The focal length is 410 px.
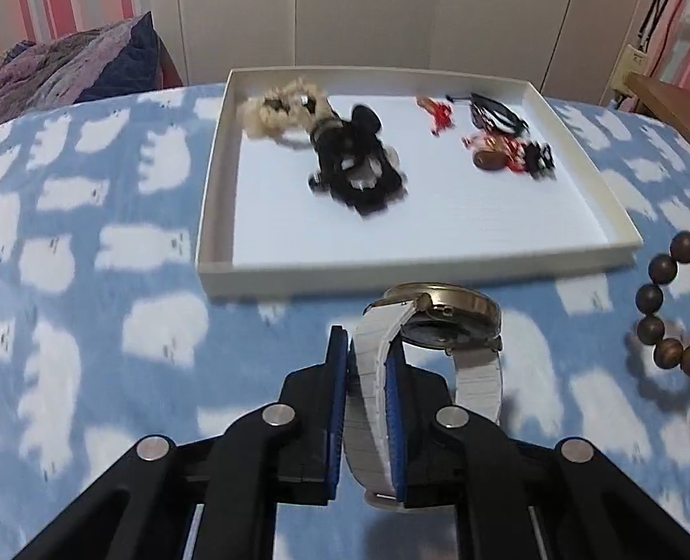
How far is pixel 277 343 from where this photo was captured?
0.24m

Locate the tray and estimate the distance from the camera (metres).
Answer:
[227,188], 0.298 metres

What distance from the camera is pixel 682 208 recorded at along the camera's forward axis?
1.115 ft

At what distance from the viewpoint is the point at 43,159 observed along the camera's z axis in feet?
1.01

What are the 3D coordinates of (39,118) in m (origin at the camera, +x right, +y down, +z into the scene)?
(-0.360, -0.174, 0.344)

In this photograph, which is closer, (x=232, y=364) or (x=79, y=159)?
(x=232, y=364)

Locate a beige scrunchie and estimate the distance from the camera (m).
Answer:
(279, 113), 0.307 m

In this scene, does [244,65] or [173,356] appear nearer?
[173,356]

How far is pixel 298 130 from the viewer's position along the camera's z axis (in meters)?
0.35

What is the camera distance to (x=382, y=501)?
10.7 cm

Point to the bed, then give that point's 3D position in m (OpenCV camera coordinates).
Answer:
(36, 346), at (-0.206, 0.050, 0.211)

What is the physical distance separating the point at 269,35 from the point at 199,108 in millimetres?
757

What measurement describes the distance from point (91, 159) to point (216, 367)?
0.794 feet

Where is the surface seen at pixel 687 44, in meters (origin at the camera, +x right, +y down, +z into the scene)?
(1.130, -0.742, 0.796)

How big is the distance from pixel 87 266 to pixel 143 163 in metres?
0.11

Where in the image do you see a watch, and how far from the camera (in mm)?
(434,339), 131 mm

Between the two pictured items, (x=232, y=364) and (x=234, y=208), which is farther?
(x=234, y=208)

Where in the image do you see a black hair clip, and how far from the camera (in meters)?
[358, 162], 0.297 meters

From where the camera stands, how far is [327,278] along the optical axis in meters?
0.24

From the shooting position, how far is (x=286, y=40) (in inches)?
37.66

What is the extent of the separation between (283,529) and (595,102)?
1.59m

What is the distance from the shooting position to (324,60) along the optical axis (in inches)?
40.28
